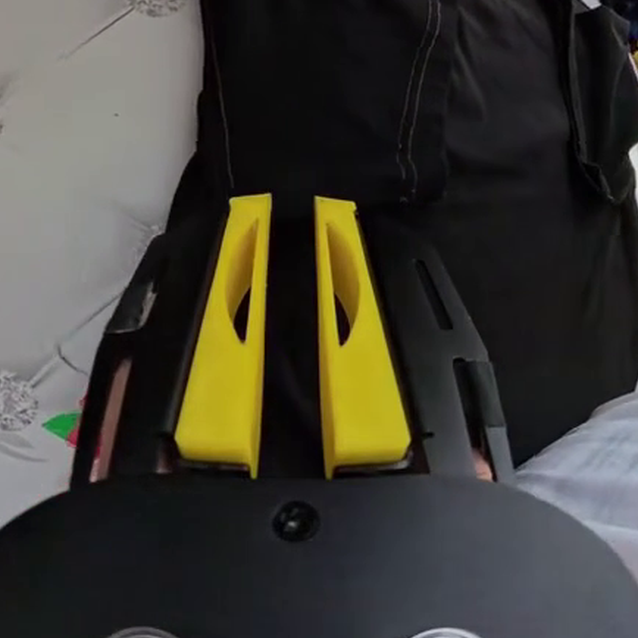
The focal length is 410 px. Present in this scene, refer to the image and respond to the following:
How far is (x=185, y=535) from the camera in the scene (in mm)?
54

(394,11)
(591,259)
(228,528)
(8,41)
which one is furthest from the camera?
(591,259)

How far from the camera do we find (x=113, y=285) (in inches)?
8.50

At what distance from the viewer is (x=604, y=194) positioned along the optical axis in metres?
0.397

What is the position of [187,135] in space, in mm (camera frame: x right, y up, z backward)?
(-78, 103, -215)

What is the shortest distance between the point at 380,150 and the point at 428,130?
0.048 meters

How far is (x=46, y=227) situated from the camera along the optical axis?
0.632 feet

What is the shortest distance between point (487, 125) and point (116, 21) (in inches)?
11.58

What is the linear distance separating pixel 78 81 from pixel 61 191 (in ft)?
0.213

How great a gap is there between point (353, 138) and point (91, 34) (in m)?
0.177

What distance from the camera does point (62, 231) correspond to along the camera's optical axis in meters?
0.197

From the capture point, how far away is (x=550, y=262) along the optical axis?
371 millimetres

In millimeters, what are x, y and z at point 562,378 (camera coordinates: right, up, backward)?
(259, -77, -410)

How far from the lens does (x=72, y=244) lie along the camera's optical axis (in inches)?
7.93

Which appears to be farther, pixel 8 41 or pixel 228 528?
pixel 8 41

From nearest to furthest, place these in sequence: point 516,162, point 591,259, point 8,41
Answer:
point 8,41
point 516,162
point 591,259

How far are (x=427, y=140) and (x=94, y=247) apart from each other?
227 millimetres

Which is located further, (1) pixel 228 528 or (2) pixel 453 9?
(2) pixel 453 9

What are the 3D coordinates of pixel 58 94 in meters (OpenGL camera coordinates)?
(-0.149, 0.116, -0.178)

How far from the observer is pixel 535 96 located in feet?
1.086

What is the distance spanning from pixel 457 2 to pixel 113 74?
0.280 meters

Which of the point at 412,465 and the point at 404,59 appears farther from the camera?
the point at 404,59

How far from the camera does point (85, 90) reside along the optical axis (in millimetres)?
184
